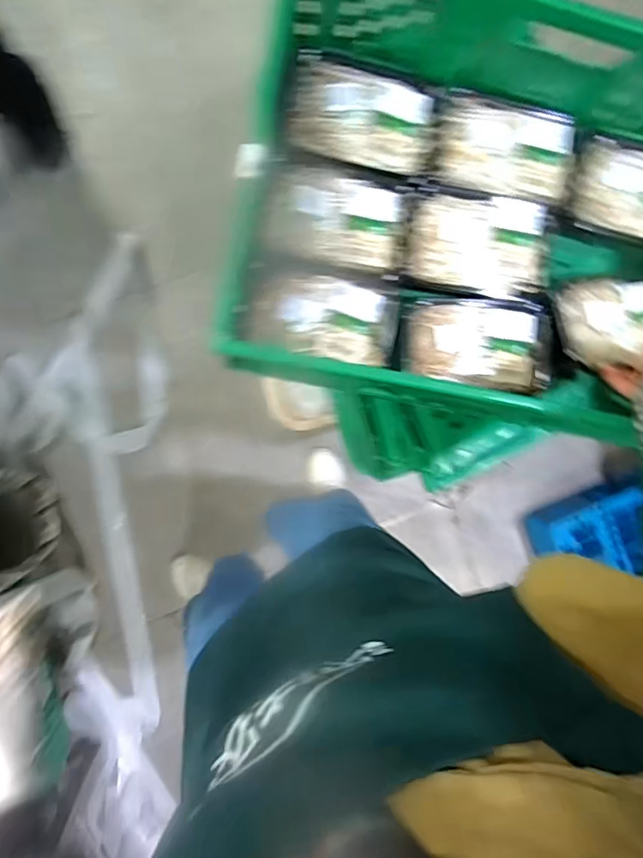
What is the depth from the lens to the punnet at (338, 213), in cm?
62.2
